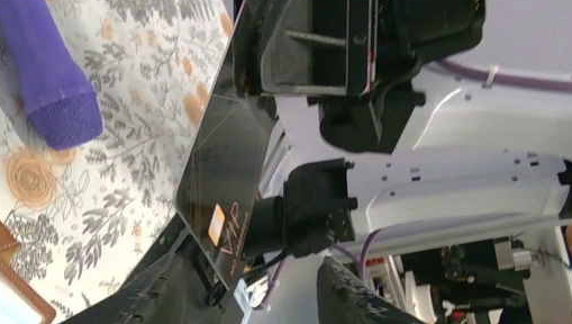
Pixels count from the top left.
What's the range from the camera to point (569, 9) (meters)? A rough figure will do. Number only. 0.68
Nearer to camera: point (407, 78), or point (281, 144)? point (407, 78)
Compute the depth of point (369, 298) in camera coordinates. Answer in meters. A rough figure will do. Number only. 0.10
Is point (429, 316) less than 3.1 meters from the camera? Yes.
